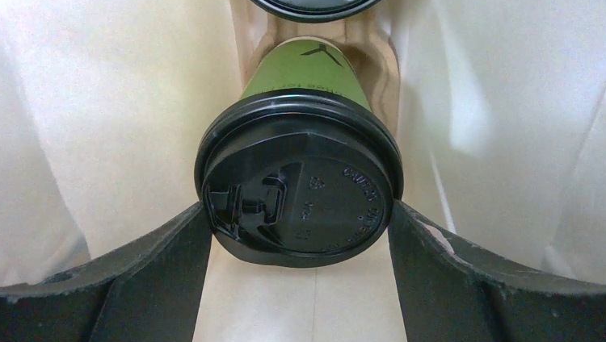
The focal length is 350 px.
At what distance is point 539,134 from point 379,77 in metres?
0.11

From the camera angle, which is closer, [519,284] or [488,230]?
[519,284]

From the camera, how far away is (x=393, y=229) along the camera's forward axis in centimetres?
13.6

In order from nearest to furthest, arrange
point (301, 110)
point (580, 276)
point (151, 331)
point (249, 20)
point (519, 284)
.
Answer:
point (519, 284) → point (151, 331) → point (301, 110) → point (249, 20) → point (580, 276)

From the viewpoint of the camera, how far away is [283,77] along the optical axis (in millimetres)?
149

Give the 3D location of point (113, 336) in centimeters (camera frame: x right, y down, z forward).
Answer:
(-3.7, 3.3, 6.9)

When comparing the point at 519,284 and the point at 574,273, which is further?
the point at 574,273

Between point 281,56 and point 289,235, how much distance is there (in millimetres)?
97

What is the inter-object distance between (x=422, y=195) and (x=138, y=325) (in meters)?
0.27

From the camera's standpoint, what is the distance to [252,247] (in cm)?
14.8

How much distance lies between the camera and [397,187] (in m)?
0.14

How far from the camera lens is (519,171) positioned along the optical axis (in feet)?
0.80

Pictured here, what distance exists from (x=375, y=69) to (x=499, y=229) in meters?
0.16

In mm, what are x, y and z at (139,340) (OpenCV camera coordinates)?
(-37, 39, 80)

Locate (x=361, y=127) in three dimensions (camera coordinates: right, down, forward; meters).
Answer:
(0.021, -0.016, 0.128)

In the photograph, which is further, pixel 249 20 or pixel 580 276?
pixel 580 276

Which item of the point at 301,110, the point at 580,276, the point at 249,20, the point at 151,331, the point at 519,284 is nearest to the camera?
the point at 519,284

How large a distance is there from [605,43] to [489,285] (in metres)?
0.20

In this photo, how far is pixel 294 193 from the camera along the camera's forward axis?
5.20 inches

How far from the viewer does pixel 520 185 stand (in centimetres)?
24.7

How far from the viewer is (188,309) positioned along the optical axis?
0.11 m

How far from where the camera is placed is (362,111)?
0.430 ft

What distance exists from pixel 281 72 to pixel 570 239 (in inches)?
9.10
